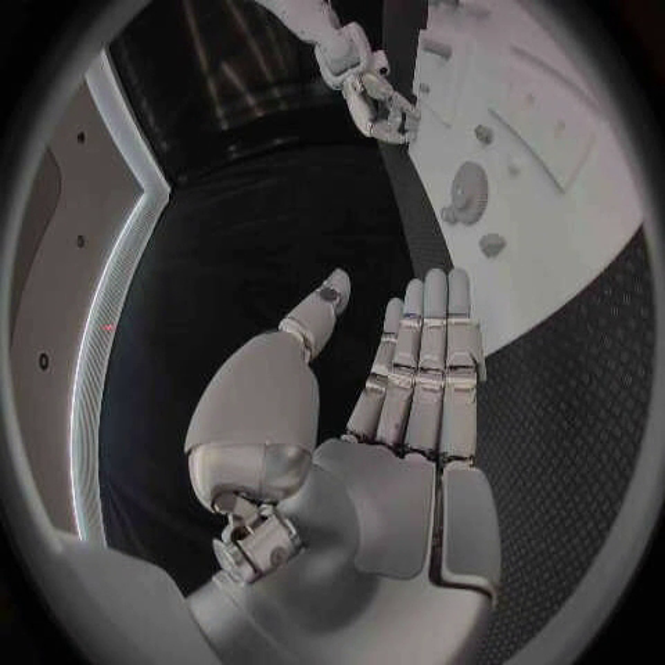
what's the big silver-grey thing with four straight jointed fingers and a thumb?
a robot hand
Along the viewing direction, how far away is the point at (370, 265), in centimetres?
76.3 centimetres.
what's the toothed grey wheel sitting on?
the white tabletop
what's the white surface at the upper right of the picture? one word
table
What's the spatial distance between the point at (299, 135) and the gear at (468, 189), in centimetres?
148.4 centimetres.
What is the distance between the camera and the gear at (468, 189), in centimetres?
15.4 centimetres.
